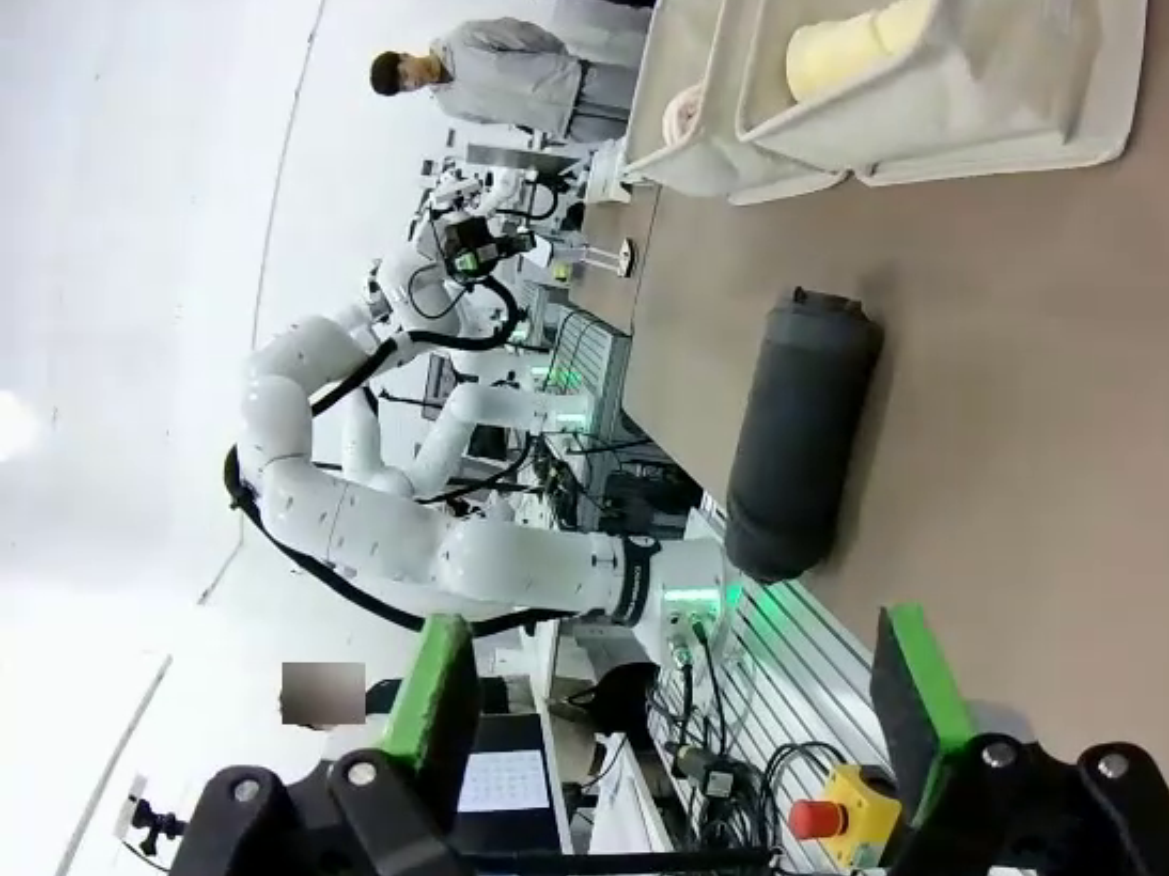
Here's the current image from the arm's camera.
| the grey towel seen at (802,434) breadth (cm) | 8.0 |
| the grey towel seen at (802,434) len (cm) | 21.0 |
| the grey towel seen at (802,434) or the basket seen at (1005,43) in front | basket |
